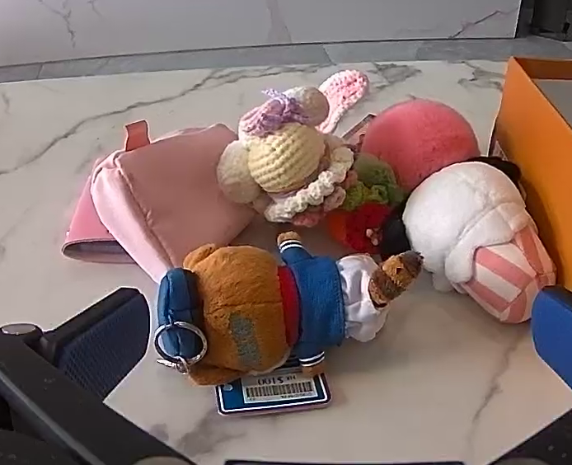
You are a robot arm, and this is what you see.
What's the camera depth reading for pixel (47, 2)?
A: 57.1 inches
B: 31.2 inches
A
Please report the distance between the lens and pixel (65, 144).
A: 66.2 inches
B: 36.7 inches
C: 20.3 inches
C
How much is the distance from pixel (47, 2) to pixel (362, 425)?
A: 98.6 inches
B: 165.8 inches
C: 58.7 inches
C
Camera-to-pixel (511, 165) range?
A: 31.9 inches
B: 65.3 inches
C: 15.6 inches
C
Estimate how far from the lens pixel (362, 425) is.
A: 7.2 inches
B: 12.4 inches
B
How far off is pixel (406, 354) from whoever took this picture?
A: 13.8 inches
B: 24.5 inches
A
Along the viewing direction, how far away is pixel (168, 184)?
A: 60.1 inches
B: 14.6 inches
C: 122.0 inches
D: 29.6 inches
B
